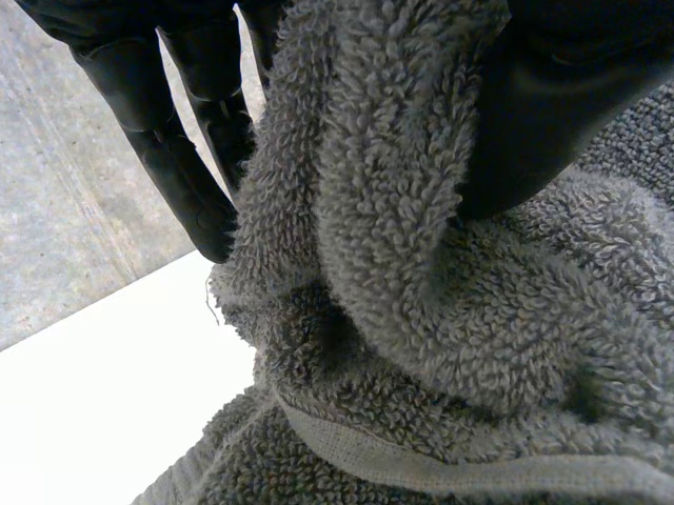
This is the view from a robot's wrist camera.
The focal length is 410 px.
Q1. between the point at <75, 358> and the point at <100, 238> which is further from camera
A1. The point at <100, 238>

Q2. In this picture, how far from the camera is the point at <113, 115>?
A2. 56.6 cm

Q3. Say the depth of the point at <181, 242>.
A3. 63.8 cm

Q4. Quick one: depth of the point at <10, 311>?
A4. 51.2 cm

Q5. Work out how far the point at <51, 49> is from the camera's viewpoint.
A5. 51.6 cm

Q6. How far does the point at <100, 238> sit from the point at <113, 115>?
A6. 17.1 cm

